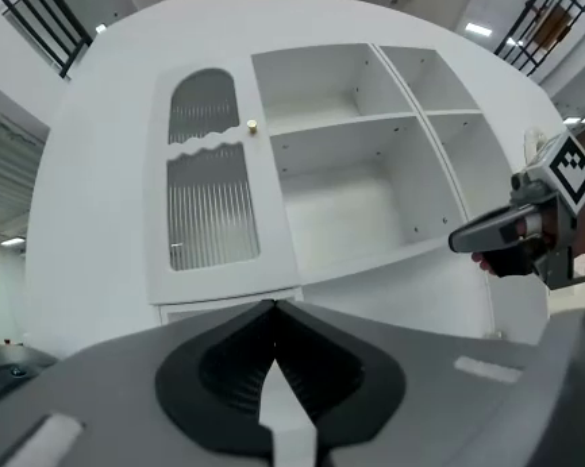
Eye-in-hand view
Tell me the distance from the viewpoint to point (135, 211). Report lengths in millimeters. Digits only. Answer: 599
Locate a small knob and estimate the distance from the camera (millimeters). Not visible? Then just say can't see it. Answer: (251, 127), 379 mm
